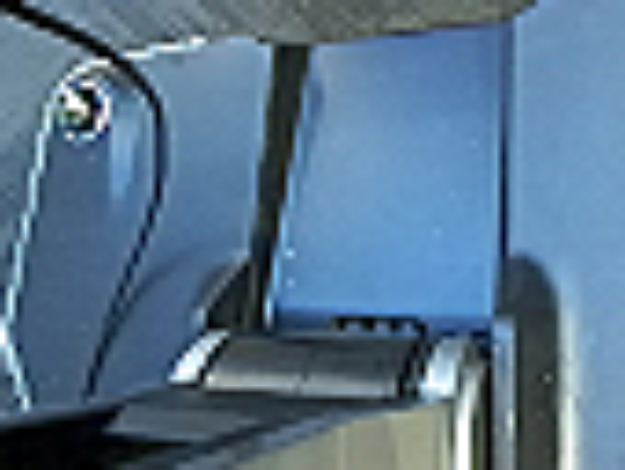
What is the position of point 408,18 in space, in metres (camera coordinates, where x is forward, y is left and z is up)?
(0.728, -0.111, 0.250)

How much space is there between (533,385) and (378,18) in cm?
51.4

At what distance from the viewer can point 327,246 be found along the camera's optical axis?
464 millimetres

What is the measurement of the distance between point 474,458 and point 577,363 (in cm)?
8.4

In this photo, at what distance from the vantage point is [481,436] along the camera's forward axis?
0.335 meters

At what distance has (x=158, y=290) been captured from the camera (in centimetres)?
51.7

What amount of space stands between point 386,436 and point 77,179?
1.313ft

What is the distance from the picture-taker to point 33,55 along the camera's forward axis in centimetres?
98.6

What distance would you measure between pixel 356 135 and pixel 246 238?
11.4 centimetres

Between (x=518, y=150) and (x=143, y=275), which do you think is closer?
(x=518, y=150)

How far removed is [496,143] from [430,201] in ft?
0.193

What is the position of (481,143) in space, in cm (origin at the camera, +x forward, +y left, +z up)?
(41.3, -11.2, 6.1)

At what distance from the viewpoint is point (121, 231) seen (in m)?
0.545

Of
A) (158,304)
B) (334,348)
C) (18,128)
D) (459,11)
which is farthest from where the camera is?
(18,128)

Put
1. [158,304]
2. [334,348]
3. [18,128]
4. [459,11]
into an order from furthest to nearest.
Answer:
1. [18,128]
2. [459,11]
3. [158,304]
4. [334,348]

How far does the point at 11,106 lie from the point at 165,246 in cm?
60.5

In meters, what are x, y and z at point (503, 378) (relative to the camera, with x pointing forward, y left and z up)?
(0.368, -0.113, -0.085)

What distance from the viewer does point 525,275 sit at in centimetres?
37.7

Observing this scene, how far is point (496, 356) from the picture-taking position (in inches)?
14.64

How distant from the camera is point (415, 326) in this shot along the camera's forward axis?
16.67 inches

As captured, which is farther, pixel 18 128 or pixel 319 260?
pixel 18 128

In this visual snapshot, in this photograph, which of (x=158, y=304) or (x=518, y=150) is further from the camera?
(x=158, y=304)

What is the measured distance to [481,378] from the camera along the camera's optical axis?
0.337m
